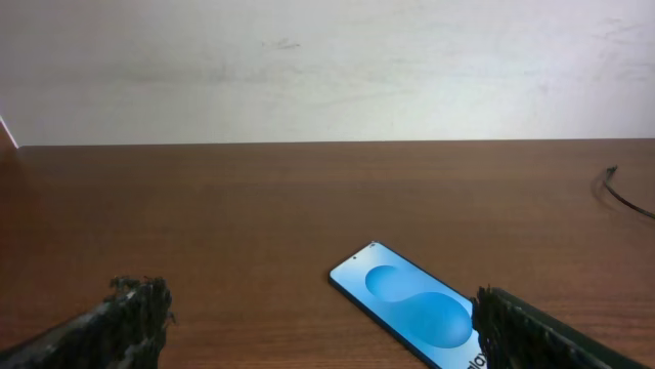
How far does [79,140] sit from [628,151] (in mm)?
1000

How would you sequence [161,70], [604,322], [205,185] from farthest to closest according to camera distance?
[161,70] > [205,185] > [604,322]

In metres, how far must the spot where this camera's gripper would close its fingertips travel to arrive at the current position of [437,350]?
0.208

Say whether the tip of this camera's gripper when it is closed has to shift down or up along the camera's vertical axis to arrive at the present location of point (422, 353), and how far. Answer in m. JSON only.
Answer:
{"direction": "down", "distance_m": 0.097}

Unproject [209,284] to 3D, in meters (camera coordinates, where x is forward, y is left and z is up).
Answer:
(0.326, 0.117, -0.097)

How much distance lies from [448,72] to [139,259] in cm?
53.4

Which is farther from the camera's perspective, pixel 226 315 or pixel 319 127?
pixel 319 127

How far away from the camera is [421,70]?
56.2 centimetres

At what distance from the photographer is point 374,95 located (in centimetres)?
58.2

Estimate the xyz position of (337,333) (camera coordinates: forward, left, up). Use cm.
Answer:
(27.9, -0.7, -12.5)

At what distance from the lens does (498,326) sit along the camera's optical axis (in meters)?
0.088

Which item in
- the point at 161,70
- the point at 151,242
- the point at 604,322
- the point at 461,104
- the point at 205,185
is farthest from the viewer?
the point at 461,104

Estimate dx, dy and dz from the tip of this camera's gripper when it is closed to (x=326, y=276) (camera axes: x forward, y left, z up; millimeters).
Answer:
(240, 1, -58)

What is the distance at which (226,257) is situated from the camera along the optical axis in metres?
0.358

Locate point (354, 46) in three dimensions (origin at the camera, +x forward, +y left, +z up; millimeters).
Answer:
(539, -42, 225)

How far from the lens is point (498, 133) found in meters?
0.627

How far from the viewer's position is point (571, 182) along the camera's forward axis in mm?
497

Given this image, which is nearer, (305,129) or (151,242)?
(151,242)

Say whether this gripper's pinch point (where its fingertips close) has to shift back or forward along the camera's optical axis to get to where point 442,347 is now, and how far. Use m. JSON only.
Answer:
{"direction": "forward", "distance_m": 0.165}

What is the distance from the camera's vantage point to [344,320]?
11.45 inches

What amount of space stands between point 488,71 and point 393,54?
6.67 inches

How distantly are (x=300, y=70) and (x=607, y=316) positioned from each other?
501 millimetres

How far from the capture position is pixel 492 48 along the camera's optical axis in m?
0.548

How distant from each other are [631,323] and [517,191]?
0.222m

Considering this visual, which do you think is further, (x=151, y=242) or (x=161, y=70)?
(x=161, y=70)

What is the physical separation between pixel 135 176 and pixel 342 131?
35.1cm

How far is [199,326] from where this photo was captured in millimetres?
285
